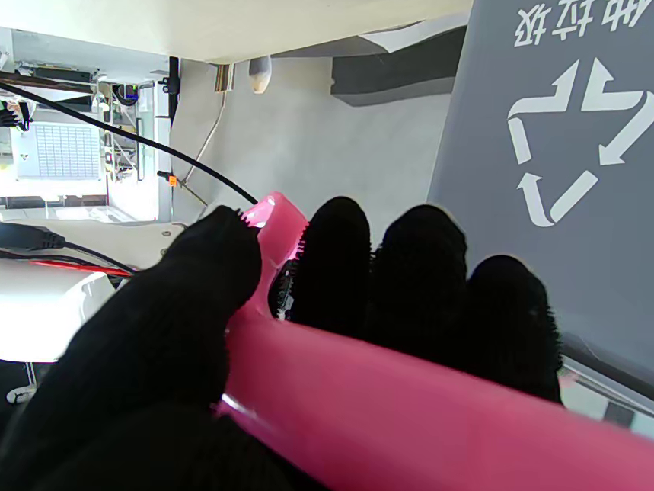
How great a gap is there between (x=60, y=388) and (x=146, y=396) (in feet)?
0.040

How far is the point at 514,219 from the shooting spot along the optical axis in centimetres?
25.5

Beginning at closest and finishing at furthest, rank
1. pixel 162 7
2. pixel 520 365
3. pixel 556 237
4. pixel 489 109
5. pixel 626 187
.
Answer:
pixel 520 365
pixel 626 187
pixel 556 237
pixel 489 109
pixel 162 7

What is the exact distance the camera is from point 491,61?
27.3cm

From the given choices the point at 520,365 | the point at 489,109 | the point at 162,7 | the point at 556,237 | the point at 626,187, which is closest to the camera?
the point at 520,365

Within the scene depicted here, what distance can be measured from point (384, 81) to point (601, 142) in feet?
1.784

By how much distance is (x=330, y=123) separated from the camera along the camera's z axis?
80.4 centimetres

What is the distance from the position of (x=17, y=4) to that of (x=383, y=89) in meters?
0.542

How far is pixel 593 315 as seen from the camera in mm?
215

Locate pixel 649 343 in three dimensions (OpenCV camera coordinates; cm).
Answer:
(14.1, 4.4, 19.6)

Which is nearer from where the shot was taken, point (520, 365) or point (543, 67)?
point (520, 365)

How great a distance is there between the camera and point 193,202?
1.000 m

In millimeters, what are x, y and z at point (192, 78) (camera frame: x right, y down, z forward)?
(-328, -403, 988)

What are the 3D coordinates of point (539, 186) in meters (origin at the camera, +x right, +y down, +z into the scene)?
(0.115, -0.032, 0.242)

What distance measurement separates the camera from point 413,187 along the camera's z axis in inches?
25.40

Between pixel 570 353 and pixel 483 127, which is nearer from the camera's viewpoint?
pixel 570 353

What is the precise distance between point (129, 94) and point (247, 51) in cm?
490.4

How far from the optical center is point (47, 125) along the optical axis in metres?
3.508

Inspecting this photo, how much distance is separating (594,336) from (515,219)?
7.4 centimetres

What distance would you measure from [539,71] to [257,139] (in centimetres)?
71.5

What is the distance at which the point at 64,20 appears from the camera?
0.589 metres

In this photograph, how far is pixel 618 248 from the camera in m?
0.209

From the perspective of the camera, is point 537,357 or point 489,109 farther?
point 489,109
